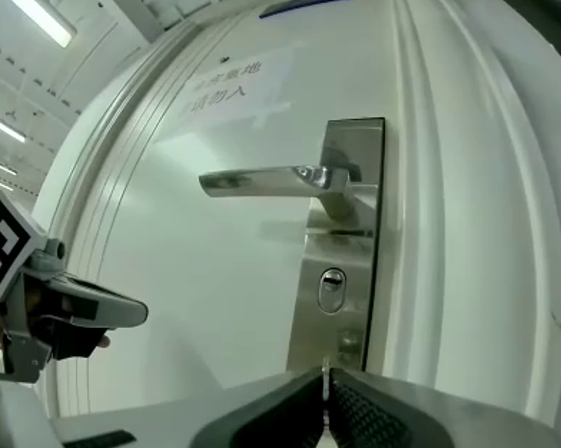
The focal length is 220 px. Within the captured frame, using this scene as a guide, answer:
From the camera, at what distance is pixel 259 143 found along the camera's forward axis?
306 millimetres

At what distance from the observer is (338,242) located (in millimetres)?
190

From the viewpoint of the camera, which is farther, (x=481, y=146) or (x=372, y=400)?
(x=481, y=146)

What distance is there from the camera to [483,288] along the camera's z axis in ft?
0.33

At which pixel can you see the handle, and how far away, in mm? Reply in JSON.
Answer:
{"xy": [275, 179], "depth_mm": 172}

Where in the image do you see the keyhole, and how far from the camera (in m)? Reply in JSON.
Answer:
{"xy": [332, 286], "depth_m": 0.176}

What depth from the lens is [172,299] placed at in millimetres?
264

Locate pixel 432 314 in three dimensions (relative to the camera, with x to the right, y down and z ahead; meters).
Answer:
(0.104, 0.060, 0.116)

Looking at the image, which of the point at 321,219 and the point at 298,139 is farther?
the point at 298,139

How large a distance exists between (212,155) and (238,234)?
15.7 cm

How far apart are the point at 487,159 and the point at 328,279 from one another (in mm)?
171

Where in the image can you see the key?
(327,367)

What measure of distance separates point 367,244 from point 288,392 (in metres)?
0.14

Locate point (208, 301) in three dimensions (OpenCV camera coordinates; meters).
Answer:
(-0.085, 0.085, 0.238)

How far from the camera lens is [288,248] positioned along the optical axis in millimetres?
220

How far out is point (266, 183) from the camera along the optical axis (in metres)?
0.18

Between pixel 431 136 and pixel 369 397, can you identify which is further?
pixel 431 136

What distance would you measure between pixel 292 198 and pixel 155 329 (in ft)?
0.82

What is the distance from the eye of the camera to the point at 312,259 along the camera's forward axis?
196 millimetres

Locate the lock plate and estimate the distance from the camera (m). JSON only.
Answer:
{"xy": [329, 331], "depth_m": 0.162}

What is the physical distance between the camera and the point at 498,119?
0.426ft
